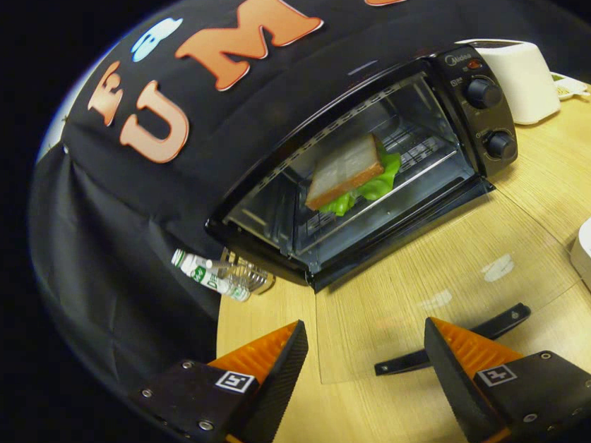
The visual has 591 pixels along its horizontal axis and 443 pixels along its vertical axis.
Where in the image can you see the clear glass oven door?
(438, 278)

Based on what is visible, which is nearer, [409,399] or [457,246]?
[409,399]

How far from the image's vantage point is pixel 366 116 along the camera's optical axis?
1.191ft

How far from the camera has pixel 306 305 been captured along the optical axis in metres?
0.312

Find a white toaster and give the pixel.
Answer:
(527, 80)

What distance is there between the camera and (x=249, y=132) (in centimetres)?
63.0

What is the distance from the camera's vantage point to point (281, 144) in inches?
7.13

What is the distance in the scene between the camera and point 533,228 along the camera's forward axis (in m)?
0.137

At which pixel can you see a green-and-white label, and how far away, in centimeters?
[211,279], 42.4 centimeters

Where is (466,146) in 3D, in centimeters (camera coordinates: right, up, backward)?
(15.9, 8.9, -16.9)

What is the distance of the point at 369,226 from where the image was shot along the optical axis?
0.879 ft

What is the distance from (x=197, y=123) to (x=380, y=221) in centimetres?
64.0

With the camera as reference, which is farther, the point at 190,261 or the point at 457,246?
the point at 190,261

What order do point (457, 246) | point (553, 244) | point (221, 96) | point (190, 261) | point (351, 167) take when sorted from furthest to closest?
point (221, 96) > point (190, 261) > point (351, 167) > point (457, 246) > point (553, 244)

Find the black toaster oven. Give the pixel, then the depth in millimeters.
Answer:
[361,171], 233 millimeters

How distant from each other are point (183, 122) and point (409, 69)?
2.247 ft

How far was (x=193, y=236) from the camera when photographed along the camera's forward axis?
96.1cm

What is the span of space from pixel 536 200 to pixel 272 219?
12.39 inches

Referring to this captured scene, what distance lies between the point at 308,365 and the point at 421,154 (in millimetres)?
349

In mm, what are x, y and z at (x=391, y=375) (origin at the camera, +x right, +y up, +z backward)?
(79, -173, -162)

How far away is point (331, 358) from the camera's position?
0.732 feet
